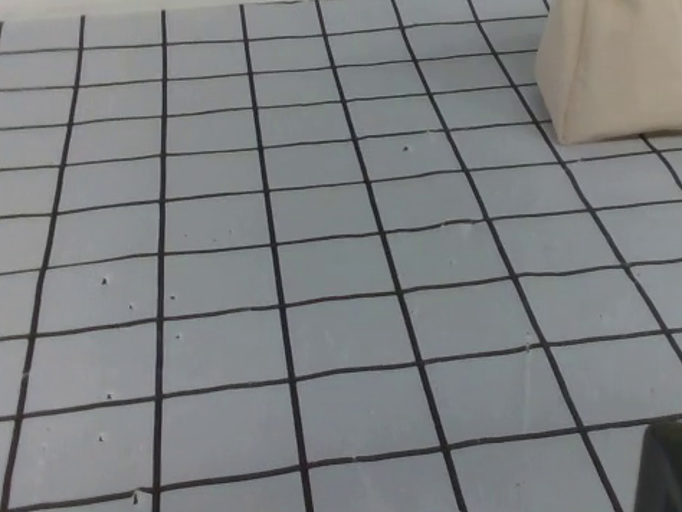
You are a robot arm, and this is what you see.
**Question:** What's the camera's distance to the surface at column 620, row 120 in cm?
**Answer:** That's 42.7 cm.

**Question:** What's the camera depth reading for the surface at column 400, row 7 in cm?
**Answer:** Close to 57.5 cm.

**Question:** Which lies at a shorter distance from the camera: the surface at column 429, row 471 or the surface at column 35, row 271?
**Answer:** The closer one is the surface at column 429, row 471.

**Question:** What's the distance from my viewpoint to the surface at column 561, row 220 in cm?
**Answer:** 39.6 cm.

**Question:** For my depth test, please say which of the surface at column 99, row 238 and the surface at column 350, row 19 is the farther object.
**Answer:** The surface at column 350, row 19 is the more distant one.

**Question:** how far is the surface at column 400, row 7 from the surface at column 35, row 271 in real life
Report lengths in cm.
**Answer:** About 31.2 cm apart.

